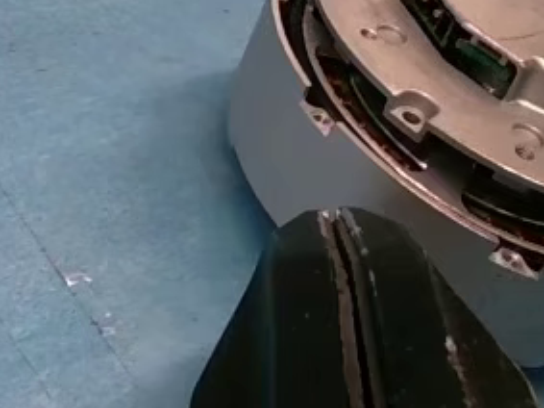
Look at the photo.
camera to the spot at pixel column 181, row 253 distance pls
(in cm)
Looks like 12.7 centimetres.
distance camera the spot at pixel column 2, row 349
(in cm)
Somewhere near 10.5 centimetres.
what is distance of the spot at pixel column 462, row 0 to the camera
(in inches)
About 4.8 inches from the camera.
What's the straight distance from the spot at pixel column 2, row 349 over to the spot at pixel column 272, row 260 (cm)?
Just about 4.4 centimetres.
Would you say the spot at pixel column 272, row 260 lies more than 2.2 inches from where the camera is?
Yes
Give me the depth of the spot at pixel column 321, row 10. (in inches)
Approximately 4.7 inches.
